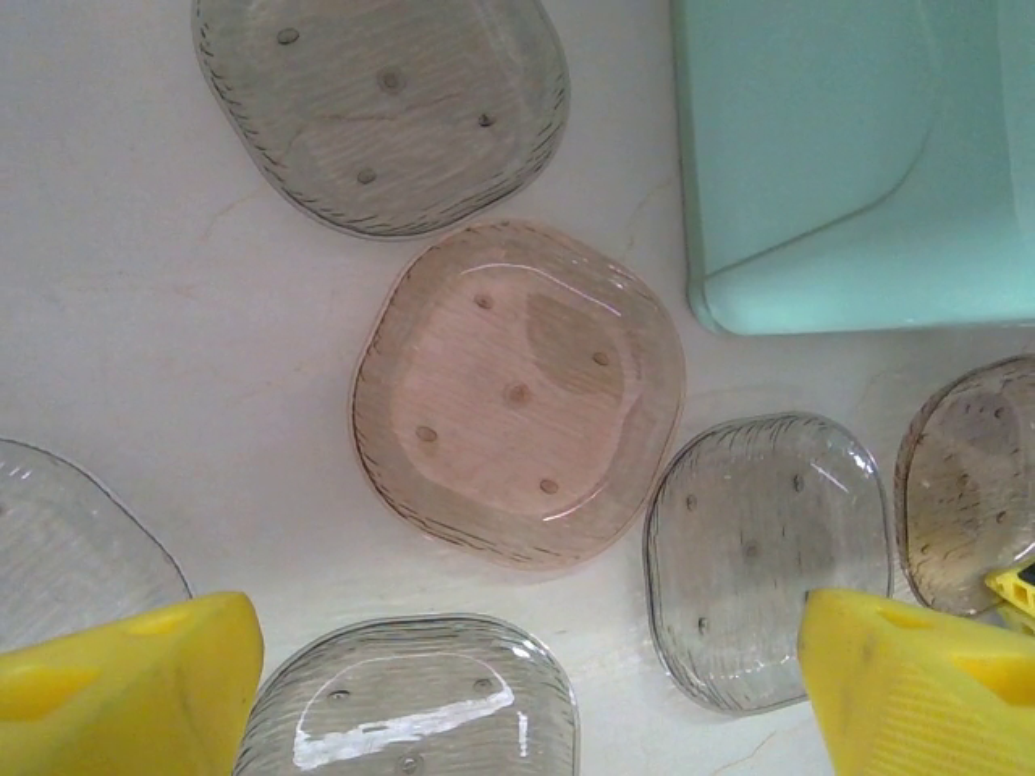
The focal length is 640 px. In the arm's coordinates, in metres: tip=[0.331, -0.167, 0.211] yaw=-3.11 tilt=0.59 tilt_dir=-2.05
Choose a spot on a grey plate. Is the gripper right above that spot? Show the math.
Grey plate: pixel (458, 694)
Spot straight below the gripper: (390, 494)
Offset right in the image ≈ 0.029 m
Offset up in the image ≈ -0.088 m
Image right, in the arm's axes = (cos(yaw), sin(yaw)) = (cos(-3.11), sin(-3.11)) = (-1.000, -0.032)
Image up, in the arm's axes = (-sin(yaw), cos(yaw)) = (0.032, -1.000)
Move = offset right · image right + offset up · image up = 0.029 · (-1.000, -0.032) + (-0.088) · (0.032, -1.000) = (-0.032, 0.087) m
Goal = tip + move = (0.331, -0.167) + (-0.032, 0.087) = (0.299, -0.080) m
Length of the move = √((-0.032)² + 0.087²) = 0.093 m
Lined up (within 0.02 m)? 0.093 ≥ 0.02, so no
